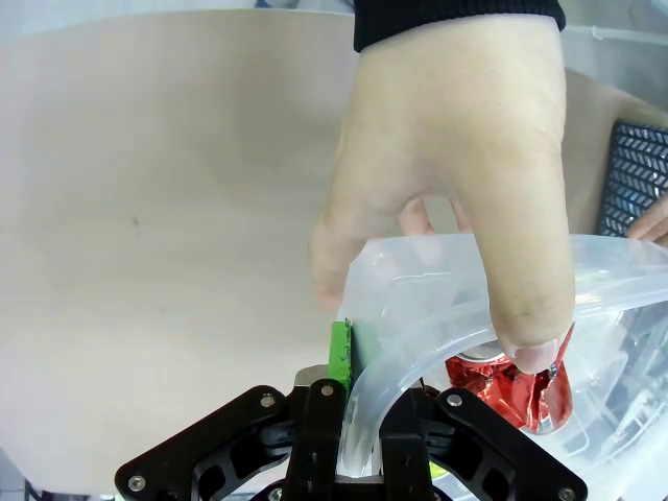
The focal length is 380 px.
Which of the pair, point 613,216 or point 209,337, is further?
point 613,216

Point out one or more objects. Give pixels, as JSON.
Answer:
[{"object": "person", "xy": [449, 177]}]

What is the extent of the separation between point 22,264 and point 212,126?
8.89 inches

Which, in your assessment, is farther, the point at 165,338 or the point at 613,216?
the point at 613,216

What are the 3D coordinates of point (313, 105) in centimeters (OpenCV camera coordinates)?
(-1.7, -12.2, 29.3)

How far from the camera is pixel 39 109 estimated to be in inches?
8.81

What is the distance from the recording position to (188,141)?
0.909 feet

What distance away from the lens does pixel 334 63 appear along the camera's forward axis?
28.1 centimetres

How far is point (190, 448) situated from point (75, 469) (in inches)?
20.54

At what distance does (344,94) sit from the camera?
0.30 m

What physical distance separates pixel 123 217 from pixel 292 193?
14.9 centimetres

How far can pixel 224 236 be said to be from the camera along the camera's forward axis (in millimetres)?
320

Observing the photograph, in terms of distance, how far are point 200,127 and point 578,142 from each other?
16.67 inches

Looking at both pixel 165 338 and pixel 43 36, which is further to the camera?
pixel 165 338

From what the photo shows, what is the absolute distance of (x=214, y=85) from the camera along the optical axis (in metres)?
0.26

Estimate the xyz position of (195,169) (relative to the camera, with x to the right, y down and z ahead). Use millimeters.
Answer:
(-112, -70, 288)

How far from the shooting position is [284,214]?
1.074 ft

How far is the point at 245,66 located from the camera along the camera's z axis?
0.26 metres
